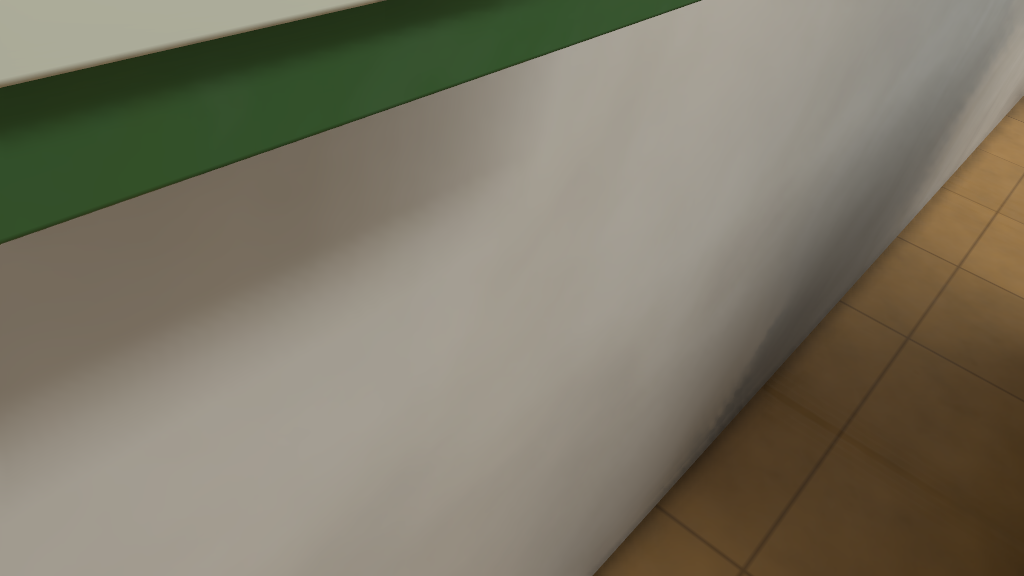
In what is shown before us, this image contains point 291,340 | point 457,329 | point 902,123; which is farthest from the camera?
point 902,123

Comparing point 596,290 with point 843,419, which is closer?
point 596,290

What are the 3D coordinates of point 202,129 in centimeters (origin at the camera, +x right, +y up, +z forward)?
(-5.7, 2.9, 14.5)

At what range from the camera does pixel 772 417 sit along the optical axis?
147.8 centimetres

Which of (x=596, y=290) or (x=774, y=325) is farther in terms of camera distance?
(x=774, y=325)

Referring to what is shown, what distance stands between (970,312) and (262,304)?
6.337ft

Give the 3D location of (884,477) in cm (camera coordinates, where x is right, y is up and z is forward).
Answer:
(66.2, -33.7, 140.4)

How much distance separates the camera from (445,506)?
56.3cm

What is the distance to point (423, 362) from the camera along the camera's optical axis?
428mm

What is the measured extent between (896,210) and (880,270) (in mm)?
219

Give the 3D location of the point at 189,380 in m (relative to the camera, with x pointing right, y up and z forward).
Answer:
(-0.120, -0.034, 0.295)

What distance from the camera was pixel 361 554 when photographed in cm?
49.4

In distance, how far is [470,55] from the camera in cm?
19.4

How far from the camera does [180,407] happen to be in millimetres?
299

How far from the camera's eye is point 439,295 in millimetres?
404

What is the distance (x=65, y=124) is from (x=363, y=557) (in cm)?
42.3

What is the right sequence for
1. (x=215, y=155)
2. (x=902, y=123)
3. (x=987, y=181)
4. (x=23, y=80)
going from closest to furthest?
(x=23, y=80) < (x=215, y=155) < (x=902, y=123) < (x=987, y=181)

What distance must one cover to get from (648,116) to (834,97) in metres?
0.423

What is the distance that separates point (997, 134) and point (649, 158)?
8.885 feet

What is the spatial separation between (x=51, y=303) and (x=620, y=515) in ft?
3.136

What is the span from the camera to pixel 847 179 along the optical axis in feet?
3.639

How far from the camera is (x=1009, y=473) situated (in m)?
1.459

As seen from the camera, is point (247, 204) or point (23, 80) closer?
point (23, 80)
